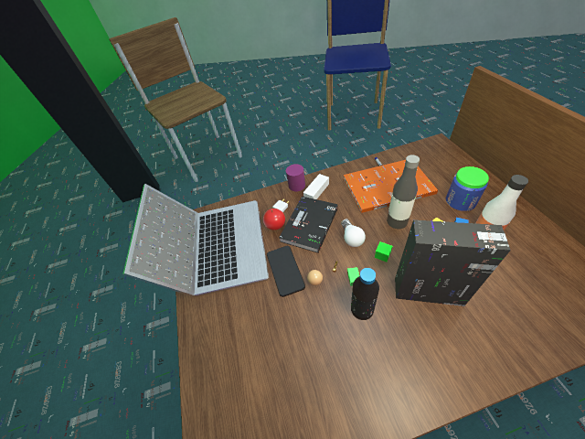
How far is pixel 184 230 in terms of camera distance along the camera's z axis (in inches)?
33.70

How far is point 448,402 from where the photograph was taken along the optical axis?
1.815 feet

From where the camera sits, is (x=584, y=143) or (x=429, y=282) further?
(x=584, y=143)

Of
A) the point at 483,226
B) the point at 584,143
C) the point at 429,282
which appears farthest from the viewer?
the point at 584,143

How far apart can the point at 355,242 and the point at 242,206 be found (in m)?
0.396

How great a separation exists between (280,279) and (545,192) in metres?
0.823

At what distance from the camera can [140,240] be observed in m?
0.712

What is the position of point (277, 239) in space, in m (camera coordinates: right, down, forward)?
(-0.046, 0.059, 0.860)

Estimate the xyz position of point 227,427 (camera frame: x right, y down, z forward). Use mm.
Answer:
(-131, 417, 570)

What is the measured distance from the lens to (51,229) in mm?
1909

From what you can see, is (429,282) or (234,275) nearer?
(429,282)

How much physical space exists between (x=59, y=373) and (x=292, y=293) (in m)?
1.289

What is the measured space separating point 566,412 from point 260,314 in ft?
3.785

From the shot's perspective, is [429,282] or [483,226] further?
[429,282]

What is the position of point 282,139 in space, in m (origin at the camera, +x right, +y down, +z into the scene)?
(-0.076, -0.635, 2.260)

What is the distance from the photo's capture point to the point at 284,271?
2.546ft

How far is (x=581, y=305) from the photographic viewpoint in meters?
0.638

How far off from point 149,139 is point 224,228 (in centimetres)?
205.1

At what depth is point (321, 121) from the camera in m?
2.364

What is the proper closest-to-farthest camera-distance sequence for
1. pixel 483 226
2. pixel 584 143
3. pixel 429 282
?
1. pixel 483 226
2. pixel 429 282
3. pixel 584 143

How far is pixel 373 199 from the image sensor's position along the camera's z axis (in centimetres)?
89.5

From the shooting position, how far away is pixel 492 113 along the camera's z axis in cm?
93.2

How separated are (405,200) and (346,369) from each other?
431mm
